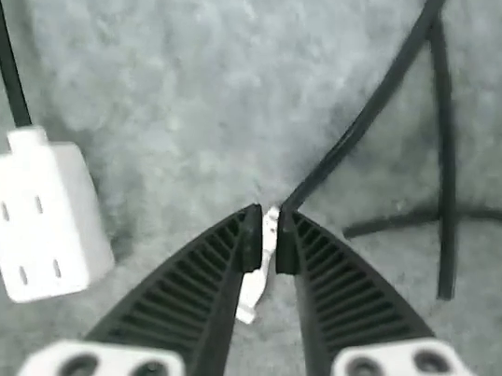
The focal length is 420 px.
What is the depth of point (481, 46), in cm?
14.8
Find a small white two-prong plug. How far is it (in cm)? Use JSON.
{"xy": [254, 286], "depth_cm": 15.4}
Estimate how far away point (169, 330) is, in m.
0.081
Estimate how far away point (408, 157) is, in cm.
15.1
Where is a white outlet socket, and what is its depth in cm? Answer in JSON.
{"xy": [43, 218], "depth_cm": 13.6}
